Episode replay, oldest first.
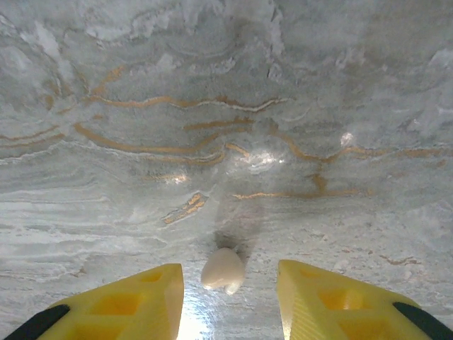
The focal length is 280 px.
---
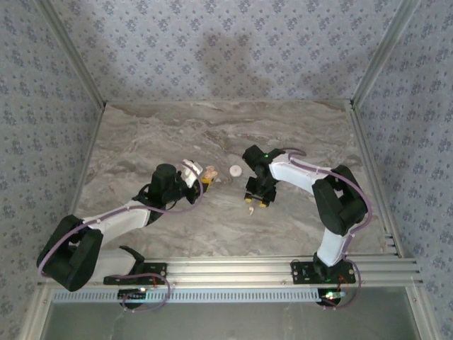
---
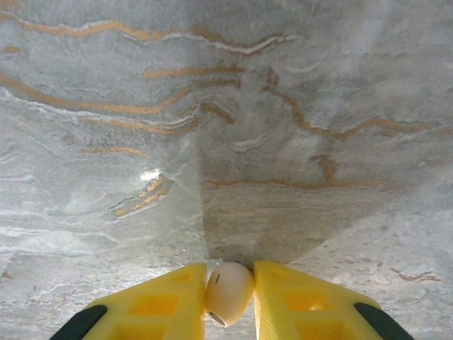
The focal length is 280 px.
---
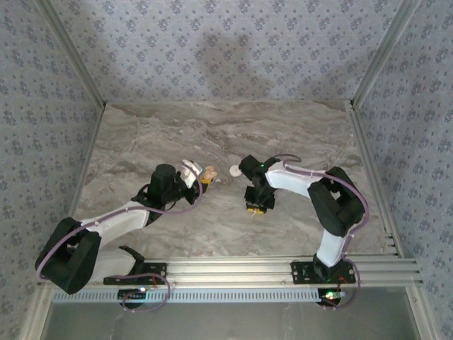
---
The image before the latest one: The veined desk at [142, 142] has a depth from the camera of 7.1 cm.
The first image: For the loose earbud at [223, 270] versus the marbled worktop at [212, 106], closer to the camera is the marbled worktop.
